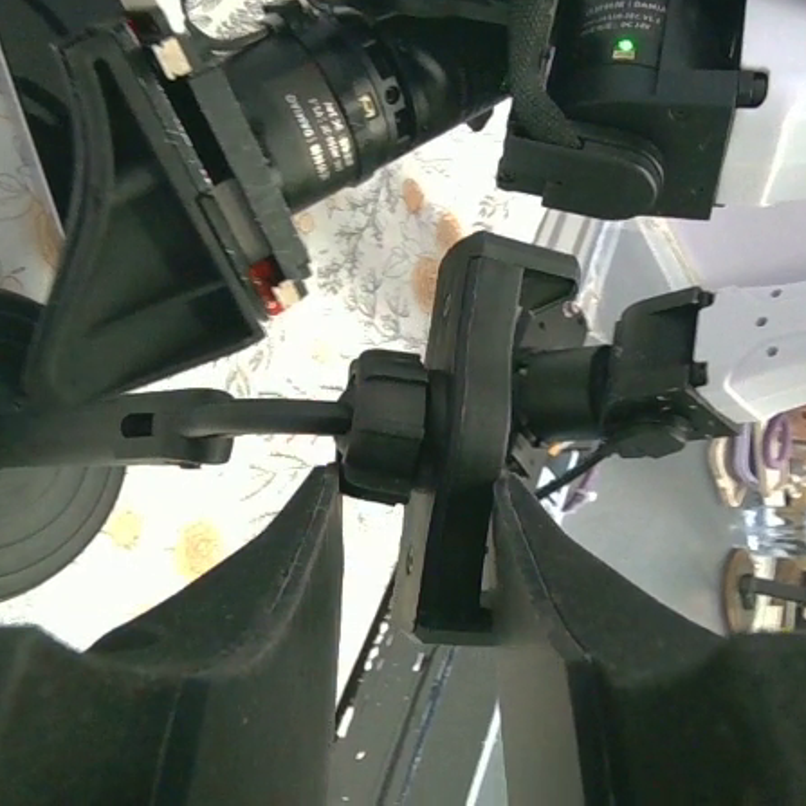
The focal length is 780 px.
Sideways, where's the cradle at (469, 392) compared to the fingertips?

right: 0.9 centimetres

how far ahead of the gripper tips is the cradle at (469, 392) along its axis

0.7 centimetres

